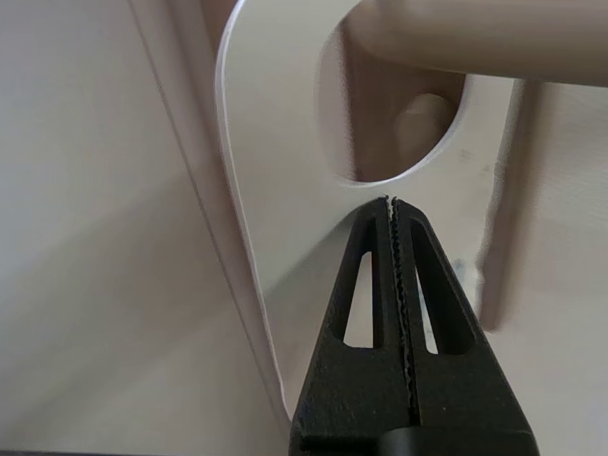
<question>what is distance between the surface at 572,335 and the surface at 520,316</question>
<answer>2.6cm</answer>
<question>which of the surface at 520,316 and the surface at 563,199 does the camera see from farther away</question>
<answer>The surface at 520,316</answer>
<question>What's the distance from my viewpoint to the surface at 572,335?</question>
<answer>21.2cm</answer>
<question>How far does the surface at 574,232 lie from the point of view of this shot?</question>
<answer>18.0cm</answer>
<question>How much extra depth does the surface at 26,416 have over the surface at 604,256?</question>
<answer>35.5cm</answer>
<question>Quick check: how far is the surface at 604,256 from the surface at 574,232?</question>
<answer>1.7cm</answer>
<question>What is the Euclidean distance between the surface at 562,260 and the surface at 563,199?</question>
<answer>3.3cm</answer>
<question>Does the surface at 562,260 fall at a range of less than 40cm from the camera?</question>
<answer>Yes</answer>
